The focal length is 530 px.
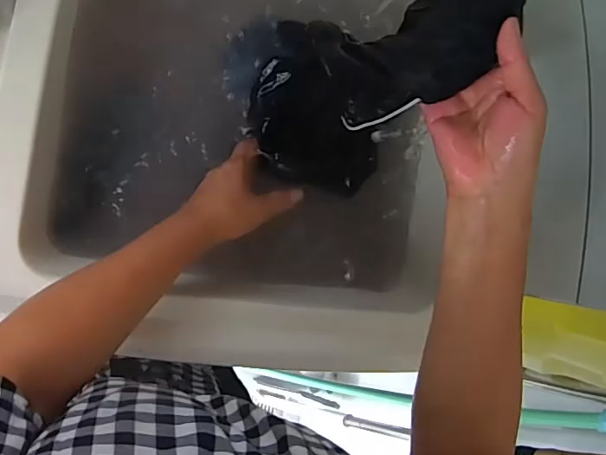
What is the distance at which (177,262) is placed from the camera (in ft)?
1.381

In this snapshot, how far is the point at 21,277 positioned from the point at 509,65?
1.376ft

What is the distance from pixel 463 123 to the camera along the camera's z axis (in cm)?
33.5

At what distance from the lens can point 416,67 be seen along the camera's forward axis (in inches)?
12.85

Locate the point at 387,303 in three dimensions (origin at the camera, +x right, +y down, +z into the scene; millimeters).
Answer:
(93, 82, 569)

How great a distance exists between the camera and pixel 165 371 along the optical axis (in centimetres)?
48.7

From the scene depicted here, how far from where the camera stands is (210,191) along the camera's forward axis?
0.474 metres

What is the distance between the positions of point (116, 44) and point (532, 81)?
409mm

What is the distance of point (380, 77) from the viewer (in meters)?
0.352

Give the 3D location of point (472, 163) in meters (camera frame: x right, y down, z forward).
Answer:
(0.107, -0.035, 0.318)

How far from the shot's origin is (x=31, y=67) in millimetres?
416

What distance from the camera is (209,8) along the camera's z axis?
539 millimetres

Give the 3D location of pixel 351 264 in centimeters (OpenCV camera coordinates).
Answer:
(5.4, 4.0, 58.8)

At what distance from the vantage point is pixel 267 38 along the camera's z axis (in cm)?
56.0

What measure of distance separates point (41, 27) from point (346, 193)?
362 millimetres
